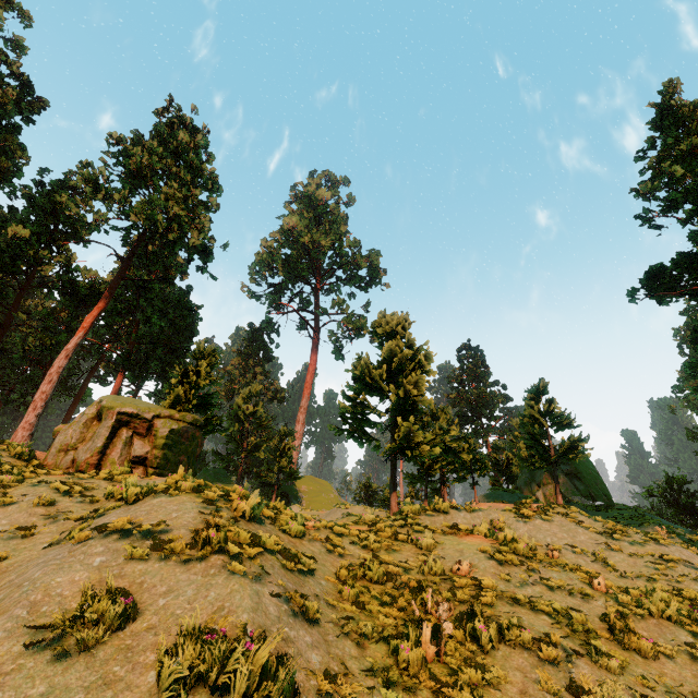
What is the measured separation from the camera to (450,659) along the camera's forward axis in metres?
4.95

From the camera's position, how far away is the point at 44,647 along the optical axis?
144 inches

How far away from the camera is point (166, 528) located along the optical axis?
19.5 feet

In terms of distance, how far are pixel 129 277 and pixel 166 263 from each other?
432cm

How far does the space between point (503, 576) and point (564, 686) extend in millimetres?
2786

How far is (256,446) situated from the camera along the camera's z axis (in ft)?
131

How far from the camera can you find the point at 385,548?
8.91 meters

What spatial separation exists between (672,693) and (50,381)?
28.0 metres

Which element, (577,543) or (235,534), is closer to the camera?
(235,534)

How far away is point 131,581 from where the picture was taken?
477 centimetres

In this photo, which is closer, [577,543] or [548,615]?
[548,615]

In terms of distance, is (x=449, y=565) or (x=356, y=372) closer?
(x=449, y=565)

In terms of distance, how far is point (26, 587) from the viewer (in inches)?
174

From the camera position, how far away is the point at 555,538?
11133mm

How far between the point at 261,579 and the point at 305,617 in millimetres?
830

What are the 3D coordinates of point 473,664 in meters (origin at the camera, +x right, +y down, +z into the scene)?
(1.77, 4.47, 4.94)

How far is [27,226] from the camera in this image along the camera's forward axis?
2784 cm

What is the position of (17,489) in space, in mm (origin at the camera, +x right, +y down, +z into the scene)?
(-7684, 3253, 8102)

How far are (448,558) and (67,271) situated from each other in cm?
3658

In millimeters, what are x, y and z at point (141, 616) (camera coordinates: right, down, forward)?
(-2530, 3261, 4250)

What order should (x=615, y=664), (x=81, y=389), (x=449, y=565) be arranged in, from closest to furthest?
(x=615, y=664)
(x=449, y=565)
(x=81, y=389)

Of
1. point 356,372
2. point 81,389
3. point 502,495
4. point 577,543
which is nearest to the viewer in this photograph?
point 577,543

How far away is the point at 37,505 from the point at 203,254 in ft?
81.5
